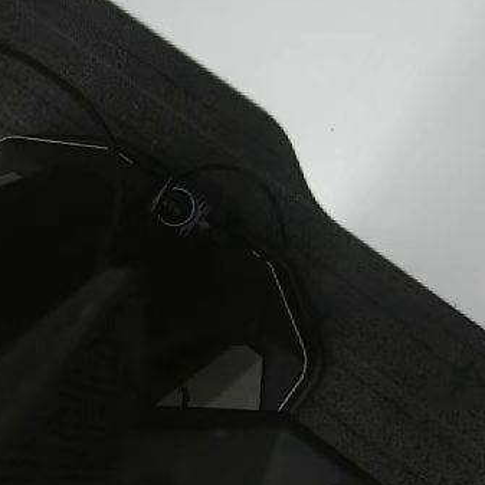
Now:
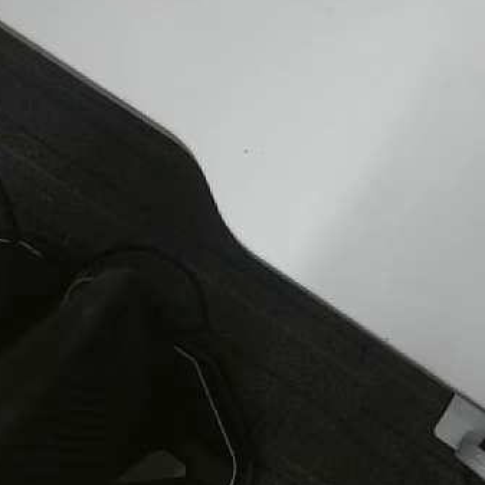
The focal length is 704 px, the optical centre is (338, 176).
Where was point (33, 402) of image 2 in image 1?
on the gripper
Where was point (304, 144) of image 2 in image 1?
[384, 137]
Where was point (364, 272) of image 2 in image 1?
[435, 258]
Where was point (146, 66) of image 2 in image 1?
[242, 58]
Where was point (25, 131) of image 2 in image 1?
[111, 41]
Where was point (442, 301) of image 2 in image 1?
out of view
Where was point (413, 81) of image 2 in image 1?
out of view
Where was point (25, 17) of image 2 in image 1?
[133, 8]
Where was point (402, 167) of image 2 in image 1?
[474, 162]
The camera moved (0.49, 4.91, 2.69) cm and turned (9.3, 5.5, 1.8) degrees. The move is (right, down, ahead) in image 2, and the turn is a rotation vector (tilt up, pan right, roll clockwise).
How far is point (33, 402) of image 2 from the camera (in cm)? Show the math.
Same point in image 1: it moves with the camera, so can't triangulate
Depth ≈ 7.9 cm
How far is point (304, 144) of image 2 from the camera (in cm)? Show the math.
Same point in image 1: (384, 137)
Lens distortion: small
Corrected for the turn = (384, 137) rotated by (-9.3, -5.5, -1.8) degrees = (317, 251)
Shift in y = 251 - 144 = 107 px
Pixels from centre = 251 - 176 = 75 px
Depth = (focal length × move down - pixels from centre × move ahead) / shift = (704 × 4.91 - 75 × 2.69) / 107 = (3456.64 - 201.75) / 107 = 3254.89 / 107 = 30.4 cm
